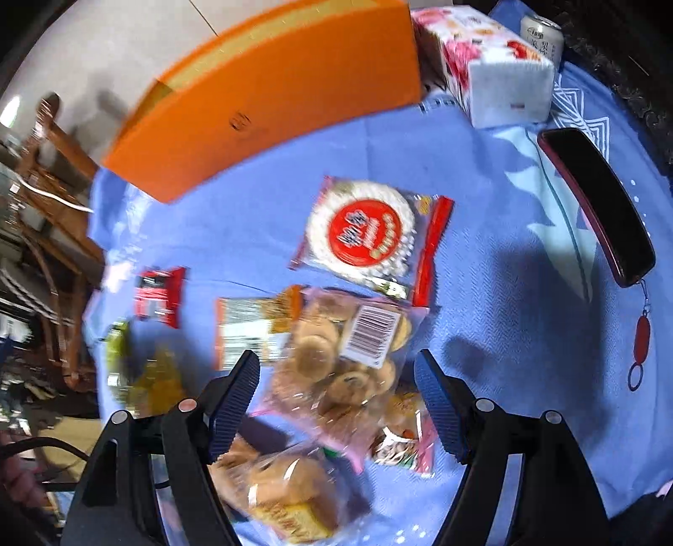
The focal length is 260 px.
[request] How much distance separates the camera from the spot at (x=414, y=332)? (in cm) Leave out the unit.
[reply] 14.0
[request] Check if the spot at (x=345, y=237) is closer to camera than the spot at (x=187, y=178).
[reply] yes
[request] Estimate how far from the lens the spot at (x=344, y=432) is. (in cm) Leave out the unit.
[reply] 13.0
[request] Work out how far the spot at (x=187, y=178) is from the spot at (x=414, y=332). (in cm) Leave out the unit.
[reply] 28.9
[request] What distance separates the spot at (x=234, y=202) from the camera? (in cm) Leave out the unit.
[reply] 24.1
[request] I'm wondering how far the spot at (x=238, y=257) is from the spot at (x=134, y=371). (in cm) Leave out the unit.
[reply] 20.3
